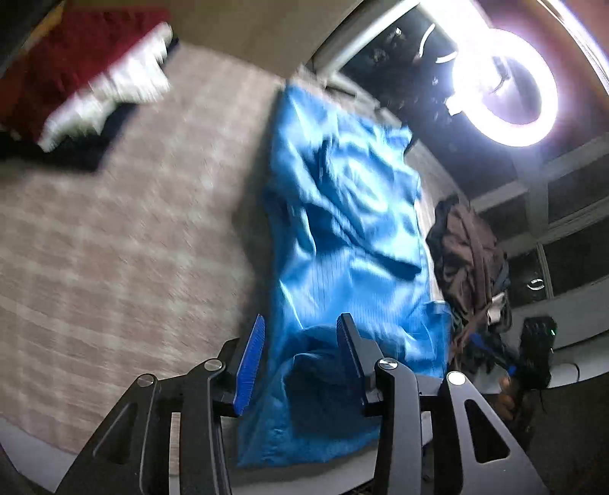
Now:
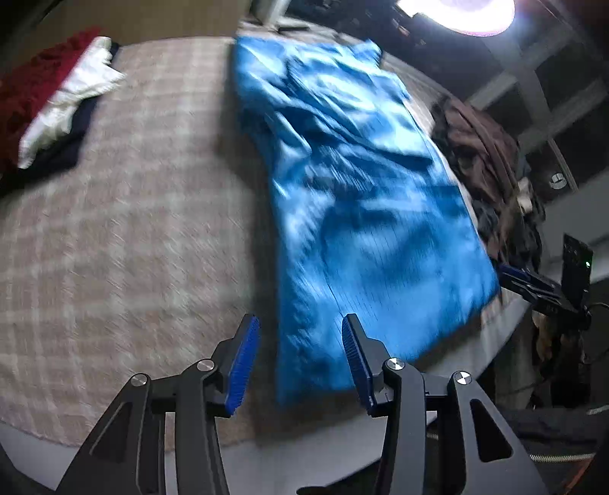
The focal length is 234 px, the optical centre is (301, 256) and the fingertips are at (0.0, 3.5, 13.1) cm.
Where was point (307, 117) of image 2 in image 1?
[325, 216]
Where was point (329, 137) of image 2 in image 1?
[336, 238]
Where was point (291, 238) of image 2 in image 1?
[281, 340]
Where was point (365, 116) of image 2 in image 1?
[375, 219]
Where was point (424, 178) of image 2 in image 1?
[409, 287]
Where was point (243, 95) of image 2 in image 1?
[274, 168]
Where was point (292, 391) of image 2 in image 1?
[252, 462]
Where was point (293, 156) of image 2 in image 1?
[301, 257]
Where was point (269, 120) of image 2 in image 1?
[291, 213]
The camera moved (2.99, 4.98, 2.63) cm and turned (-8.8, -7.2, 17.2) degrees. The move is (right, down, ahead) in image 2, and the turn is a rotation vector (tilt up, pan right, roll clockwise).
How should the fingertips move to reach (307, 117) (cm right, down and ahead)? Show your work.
Same point in image 1: (325, 216)
Lens distortion: too large to triangulate
Estimated depth ≈ 19.8 cm
Right of the camera ≈ 0.6 cm
Down from the camera ≈ -13.5 cm
Offset = (right, down, depth) - fingertips = (0.6, -13.5, 19.8) - (0.0, 3.5, 13.1) = (0.6, -17.0, 6.7) cm
Would closing now pinch that exact spot? no
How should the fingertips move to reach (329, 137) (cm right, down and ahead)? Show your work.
Same point in image 1: (336, 238)
Lens distortion: too large to triangulate
Estimated depth ≈ 21.2 cm
Right of the camera ≈ 2.8 cm
Down from the camera ≈ -12.0 cm
Offset = (right, down, depth) - fingertips = (2.8, -12.0, 21.2) - (0.0, 3.5, 13.1) = (2.8, -15.5, 8.1) cm
Would closing now pinch that exact spot? no
